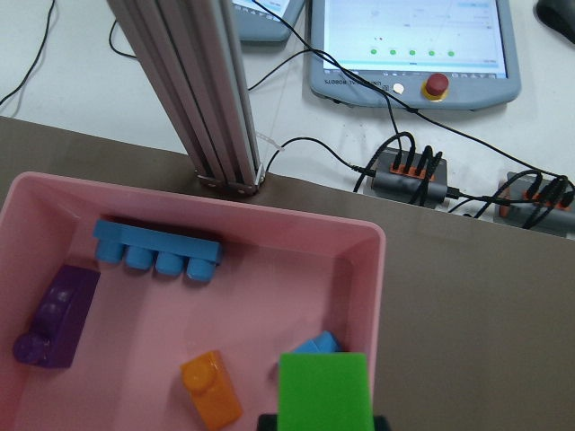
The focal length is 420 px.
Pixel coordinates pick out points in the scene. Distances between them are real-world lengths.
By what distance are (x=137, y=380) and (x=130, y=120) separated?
14.91 inches

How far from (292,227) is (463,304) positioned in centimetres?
19.7

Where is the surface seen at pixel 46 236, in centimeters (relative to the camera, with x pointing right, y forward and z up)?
(-23.7, 40.5, -2.2)

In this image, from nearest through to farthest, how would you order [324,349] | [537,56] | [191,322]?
[324,349], [191,322], [537,56]

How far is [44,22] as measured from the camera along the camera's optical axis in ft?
2.212

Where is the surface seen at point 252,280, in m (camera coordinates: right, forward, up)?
(-0.037, 0.432, -0.069)

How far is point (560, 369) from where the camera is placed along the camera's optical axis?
15.89 inches

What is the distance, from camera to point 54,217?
411mm

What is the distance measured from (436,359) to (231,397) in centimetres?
20.0

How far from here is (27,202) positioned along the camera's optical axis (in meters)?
0.374

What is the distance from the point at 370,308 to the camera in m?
0.337

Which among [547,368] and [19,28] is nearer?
[547,368]

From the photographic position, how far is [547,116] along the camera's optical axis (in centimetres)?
61.2

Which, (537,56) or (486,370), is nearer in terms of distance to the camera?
(486,370)

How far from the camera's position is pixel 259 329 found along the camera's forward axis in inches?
16.42

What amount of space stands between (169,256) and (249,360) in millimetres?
130

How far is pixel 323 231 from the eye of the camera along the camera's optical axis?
1.223 ft

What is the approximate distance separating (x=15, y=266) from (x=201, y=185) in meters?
0.191

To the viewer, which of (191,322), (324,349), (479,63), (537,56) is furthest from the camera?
(537,56)

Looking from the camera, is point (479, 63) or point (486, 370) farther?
point (479, 63)

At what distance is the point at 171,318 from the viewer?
42.1 centimetres

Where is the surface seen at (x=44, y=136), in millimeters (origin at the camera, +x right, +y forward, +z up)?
(-287, 488, 91)

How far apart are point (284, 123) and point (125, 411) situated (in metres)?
0.417
